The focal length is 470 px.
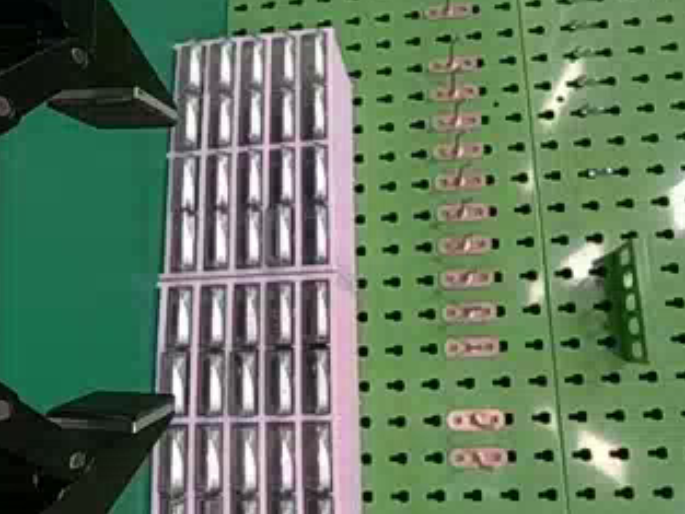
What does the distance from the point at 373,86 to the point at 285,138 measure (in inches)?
9.39

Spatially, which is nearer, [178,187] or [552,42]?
[178,187]

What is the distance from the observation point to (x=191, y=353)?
0.571 m

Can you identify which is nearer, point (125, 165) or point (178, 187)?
point (125, 165)

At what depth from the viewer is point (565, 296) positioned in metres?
0.647

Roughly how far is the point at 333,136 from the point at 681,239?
51.2 centimetres

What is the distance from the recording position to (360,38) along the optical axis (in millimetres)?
789

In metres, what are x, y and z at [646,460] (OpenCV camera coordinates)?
(0.404, 0.271, 0.586)

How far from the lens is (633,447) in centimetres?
59.2

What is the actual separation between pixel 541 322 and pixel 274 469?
15.82 inches

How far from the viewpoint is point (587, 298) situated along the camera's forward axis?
640 mm

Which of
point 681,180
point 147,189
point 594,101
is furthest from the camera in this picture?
point 594,101

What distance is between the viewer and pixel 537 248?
0.667 meters

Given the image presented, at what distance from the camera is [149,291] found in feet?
1.915

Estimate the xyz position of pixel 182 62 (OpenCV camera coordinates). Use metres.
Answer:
(-0.213, -0.262, 0.656)

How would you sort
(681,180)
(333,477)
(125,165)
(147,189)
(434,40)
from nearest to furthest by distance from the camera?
(333,477), (125,165), (147,189), (681,180), (434,40)

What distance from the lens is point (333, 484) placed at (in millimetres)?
519

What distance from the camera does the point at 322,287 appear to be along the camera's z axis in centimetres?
56.0

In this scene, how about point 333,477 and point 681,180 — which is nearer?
point 333,477

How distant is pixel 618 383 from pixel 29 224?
69.7 cm

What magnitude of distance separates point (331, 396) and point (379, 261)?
0.787ft

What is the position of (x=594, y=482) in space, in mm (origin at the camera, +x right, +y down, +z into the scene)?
(335, 301, 594)

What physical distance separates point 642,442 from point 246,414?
0.515 m
